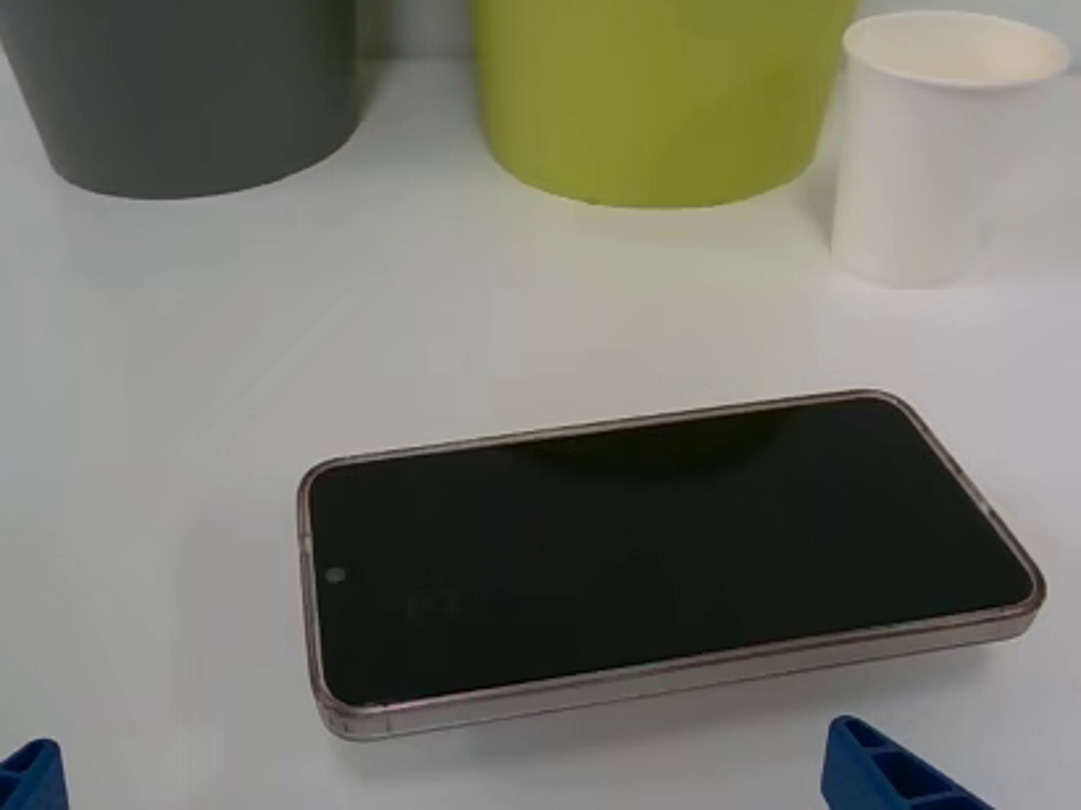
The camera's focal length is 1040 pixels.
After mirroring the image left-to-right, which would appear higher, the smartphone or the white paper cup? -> The white paper cup
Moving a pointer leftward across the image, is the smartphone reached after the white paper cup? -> Yes
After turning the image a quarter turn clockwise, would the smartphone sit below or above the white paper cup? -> Above
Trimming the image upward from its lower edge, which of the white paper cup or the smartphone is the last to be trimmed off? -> The white paper cup
